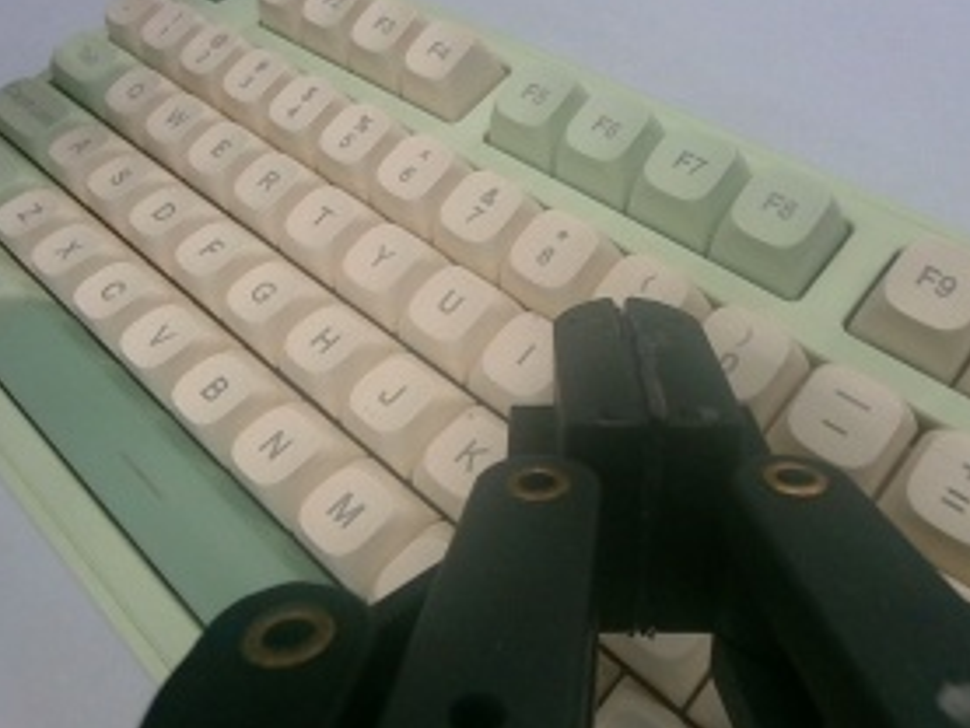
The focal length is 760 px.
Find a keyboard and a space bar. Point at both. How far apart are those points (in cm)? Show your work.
Keyboard: pixel (218, 271), depth ~ 15.0 cm
Space bar: pixel (218, 551), depth ~ 12.1 cm
Offset in the image plane ~ 5.0 cm
Depth offset = 15.0 - 12.1 = 2.9 cm
Distance = sqrt(offset in the image plane**2 + depth offset**2) = sqrt(5.0**2 + 2.9**2) = 5.8 cm
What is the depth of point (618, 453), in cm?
7.8
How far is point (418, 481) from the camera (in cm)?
12.4
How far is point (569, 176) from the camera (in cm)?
15.1
